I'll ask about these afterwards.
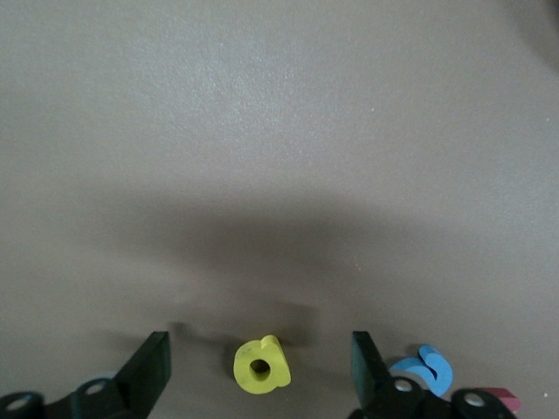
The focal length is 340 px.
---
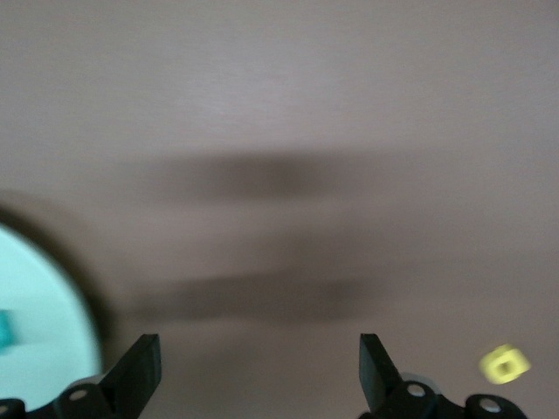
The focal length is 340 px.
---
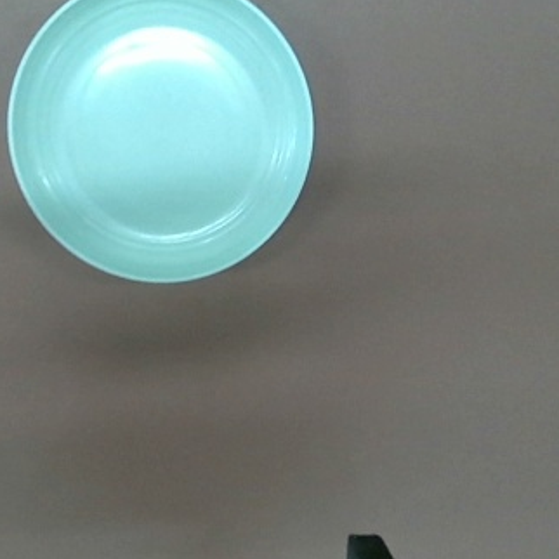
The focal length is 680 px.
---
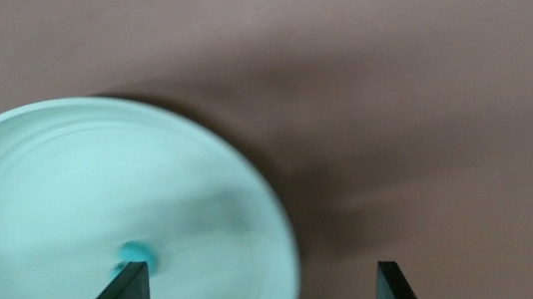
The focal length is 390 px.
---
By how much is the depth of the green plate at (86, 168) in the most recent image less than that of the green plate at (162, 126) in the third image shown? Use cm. 24.7 centimeters
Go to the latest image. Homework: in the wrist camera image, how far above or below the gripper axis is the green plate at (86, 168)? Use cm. up by 3.5 centimeters
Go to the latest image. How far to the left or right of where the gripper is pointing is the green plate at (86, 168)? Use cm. left by 9.7 centimeters
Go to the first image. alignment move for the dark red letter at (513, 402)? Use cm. right by 13.0 centimeters; down by 3.7 centimeters
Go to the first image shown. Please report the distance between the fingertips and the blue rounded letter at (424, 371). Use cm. 8.2 centimeters
